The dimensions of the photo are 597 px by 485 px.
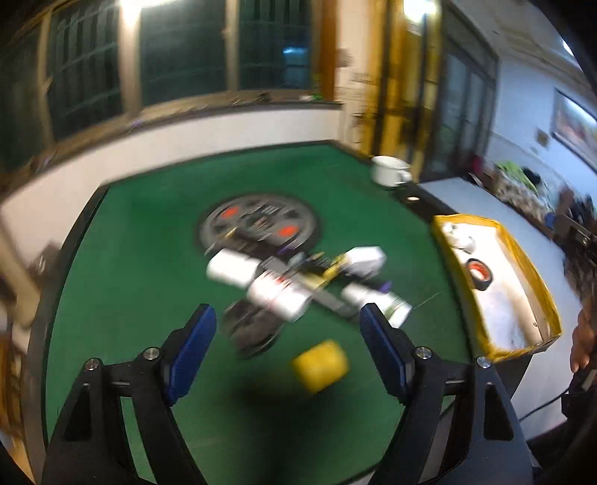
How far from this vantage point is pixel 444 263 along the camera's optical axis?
12.20 inches

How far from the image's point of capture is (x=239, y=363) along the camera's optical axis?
198mm

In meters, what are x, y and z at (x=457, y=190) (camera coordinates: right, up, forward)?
(2.338, 0.747, 2.468)

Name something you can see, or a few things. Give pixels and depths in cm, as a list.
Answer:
- yellow block (321, 366): 16.5 cm

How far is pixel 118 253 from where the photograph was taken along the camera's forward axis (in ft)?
1.028

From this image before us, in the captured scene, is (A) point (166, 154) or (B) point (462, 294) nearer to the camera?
(B) point (462, 294)

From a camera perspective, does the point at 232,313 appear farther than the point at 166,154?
No

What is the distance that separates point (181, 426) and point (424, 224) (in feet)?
1.589

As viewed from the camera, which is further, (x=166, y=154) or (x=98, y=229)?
(x=166, y=154)

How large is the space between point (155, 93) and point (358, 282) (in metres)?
1.456

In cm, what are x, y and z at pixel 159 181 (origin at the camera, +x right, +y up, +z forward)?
(-34.0, 17.0, 53.1)

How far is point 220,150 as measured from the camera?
4.080 feet

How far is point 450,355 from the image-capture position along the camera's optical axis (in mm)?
191

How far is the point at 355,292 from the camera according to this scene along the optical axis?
0.257 meters

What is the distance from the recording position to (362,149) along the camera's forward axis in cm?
167.3

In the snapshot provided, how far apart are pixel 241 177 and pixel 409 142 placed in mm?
1483

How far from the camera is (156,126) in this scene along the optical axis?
0.986m

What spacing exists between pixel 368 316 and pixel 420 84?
68.30 inches
